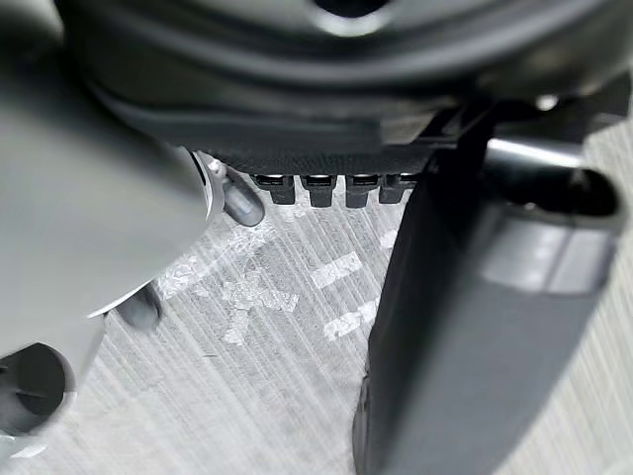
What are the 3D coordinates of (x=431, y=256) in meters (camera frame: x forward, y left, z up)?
(0.056, -0.019, -0.001)

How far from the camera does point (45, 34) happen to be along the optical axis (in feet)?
0.250

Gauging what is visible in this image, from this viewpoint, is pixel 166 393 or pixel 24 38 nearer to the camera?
pixel 24 38

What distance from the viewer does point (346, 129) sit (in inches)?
2.26

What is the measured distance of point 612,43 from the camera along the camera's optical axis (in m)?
0.039

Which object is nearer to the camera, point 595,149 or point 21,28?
point 21,28

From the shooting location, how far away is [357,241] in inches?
24.73

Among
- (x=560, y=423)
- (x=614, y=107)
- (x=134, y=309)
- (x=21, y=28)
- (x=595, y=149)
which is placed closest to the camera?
(x=614, y=107)

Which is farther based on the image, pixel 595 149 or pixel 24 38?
pixel 595 149

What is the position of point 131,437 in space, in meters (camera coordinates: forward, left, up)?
(0.627, 0.425, -0.397)

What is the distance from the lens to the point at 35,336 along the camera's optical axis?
0.102m

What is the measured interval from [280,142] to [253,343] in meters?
0.627

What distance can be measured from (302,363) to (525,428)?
643 mm

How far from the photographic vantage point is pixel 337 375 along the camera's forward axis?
681mm

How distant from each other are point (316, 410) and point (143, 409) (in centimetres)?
36.8

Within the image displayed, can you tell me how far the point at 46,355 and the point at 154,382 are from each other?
0.400m

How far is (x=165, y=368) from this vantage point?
0.609 m

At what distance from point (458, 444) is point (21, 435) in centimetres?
35.6

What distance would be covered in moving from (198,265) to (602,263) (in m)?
0.618

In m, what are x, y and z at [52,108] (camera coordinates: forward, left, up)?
(0.077, 0.073, 0.038)

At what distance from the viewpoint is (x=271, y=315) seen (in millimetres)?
631

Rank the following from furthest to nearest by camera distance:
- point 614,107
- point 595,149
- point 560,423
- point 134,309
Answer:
1. point 560,423
2. point 595,149
3. point 134,309
4. point 614,107

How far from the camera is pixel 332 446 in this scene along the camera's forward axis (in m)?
0.713
